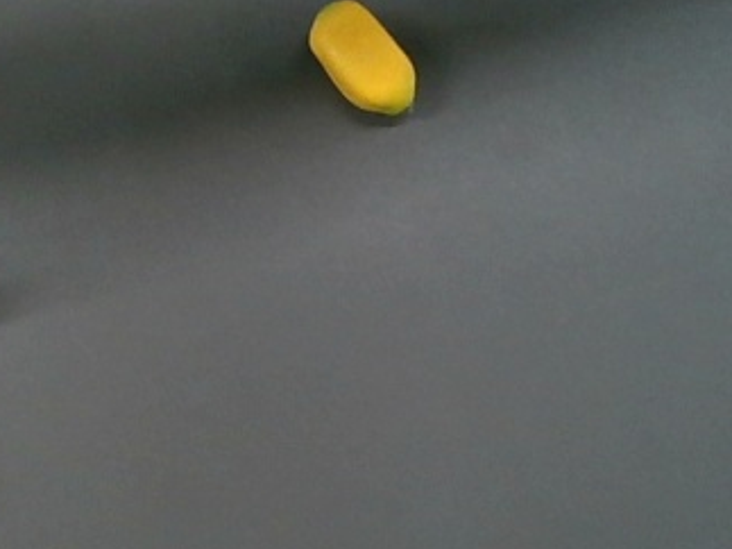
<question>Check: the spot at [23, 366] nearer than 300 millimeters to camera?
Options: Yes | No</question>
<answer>No</answer>
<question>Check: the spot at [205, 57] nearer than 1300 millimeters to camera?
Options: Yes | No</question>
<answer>Yes</answer>
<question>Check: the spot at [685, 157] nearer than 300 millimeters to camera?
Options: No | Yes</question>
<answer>No</answer>
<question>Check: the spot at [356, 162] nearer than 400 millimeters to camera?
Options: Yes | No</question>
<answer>No</answer>
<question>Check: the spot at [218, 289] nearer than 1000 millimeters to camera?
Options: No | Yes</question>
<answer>Yes</answer>
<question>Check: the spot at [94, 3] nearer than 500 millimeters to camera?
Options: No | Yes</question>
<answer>No</answer>
